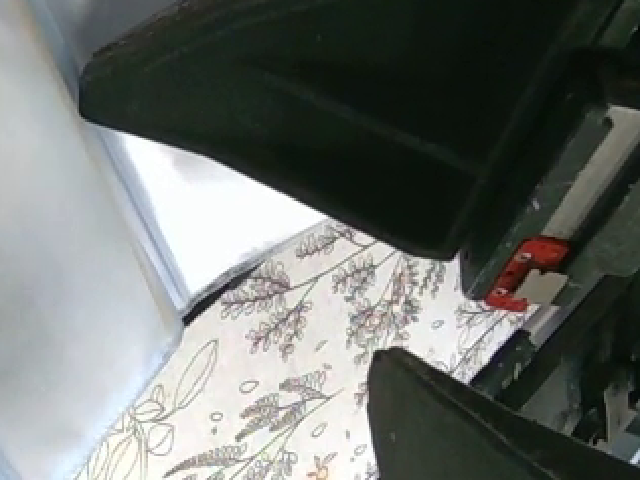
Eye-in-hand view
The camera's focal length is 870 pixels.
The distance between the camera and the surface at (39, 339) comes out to 17.0cm.
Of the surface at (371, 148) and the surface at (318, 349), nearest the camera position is the surface at (371, 148).
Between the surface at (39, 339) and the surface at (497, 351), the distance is 20.7cm.
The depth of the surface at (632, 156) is 14.5cm.
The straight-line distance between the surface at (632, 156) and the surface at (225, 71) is 7.0cm.
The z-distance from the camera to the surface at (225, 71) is 16.3cm.
